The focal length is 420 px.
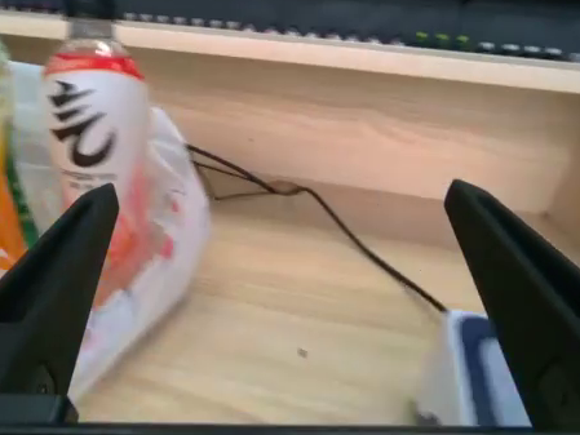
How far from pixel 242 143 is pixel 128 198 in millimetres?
285

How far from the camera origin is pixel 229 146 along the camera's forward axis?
54.0cm

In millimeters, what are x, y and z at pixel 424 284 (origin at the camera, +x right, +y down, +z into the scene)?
(118, 59, 383)

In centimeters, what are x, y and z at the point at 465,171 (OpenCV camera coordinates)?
(21.7, -5.8, 53.9)

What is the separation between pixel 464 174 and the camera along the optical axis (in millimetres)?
541

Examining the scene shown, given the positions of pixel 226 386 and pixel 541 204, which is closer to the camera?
pixel 226 386

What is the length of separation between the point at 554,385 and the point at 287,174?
482 mm

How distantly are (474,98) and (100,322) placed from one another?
18.18 inches

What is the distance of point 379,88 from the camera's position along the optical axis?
19.90 inches

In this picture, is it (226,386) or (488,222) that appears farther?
(226,386)

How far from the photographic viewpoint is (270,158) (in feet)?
1.79

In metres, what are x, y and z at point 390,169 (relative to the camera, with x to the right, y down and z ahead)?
(0.127, -0.061, 0.547)

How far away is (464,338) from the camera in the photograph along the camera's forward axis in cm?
21.3

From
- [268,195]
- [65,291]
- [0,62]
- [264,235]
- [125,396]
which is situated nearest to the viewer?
[65,291]

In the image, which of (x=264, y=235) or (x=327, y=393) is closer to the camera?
(x=327, y=393)

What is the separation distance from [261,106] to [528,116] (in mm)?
308

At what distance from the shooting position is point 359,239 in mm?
439

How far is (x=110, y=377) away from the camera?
24.6 centimetres

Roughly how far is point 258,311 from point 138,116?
0.16 m

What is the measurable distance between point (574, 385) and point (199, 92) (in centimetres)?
49.6

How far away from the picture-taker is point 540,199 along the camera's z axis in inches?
21.10

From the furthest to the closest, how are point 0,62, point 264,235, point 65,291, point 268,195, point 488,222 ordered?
point 268,195
point 264,235
point 0,62
point 488,222
point 65,291

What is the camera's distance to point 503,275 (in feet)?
0.33
